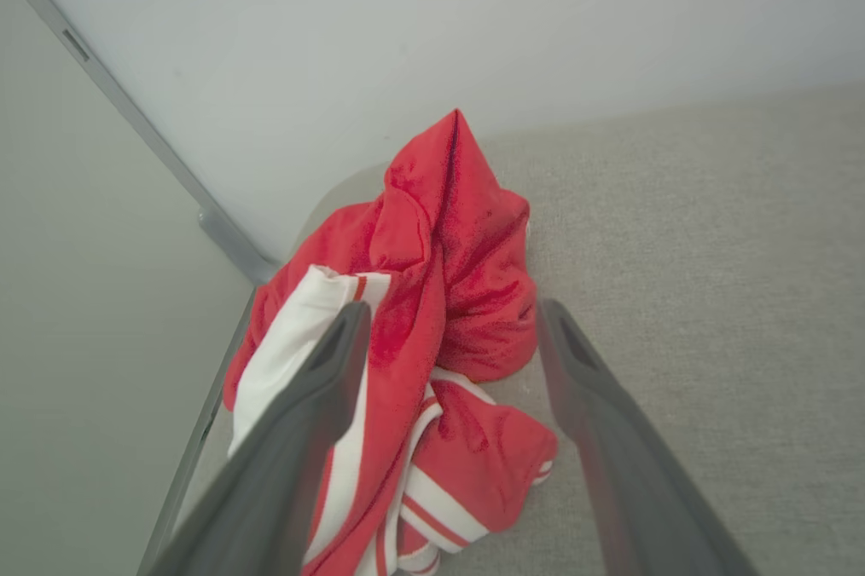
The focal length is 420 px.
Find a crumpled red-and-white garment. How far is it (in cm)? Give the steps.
Position in the image: (472, 246)
Edges: (341, 208), (464, 547)
Size in the image = √((464 - 341)² + (547 - 208)²) = 361 px
Actual size ≈ 18.5 cm
Depth = focal length × actual size / size in the image = 420 × 18.5 / 361 = 21.5 cm
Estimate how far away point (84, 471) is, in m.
0.46
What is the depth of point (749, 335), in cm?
20.2
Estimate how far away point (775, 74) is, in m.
0.46
